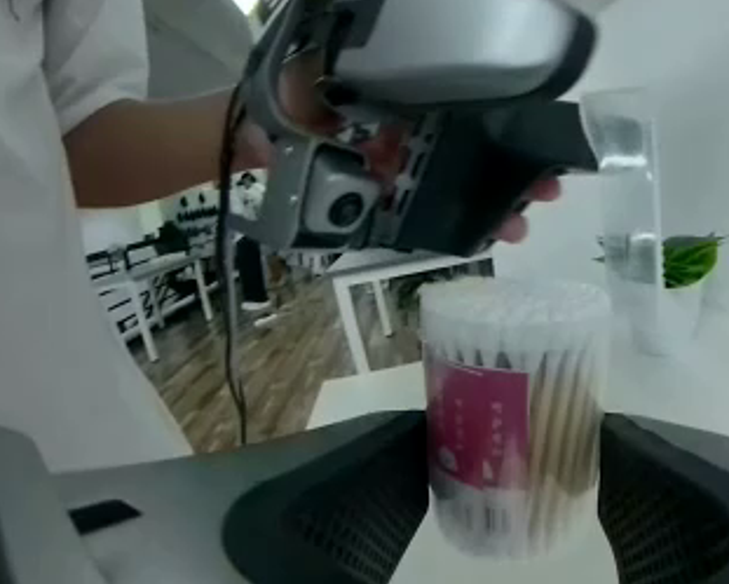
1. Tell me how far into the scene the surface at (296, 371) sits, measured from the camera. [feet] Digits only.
9.1
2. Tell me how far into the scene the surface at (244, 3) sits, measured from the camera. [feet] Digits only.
10.3
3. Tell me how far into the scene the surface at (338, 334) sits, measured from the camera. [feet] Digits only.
10.9
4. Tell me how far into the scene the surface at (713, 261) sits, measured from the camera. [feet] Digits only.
0.9
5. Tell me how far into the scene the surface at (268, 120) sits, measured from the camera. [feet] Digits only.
0.4
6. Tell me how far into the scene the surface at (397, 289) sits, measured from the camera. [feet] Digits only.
13.2
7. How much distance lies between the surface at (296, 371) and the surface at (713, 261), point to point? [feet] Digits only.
9.0
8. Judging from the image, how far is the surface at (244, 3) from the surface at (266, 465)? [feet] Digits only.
14.4
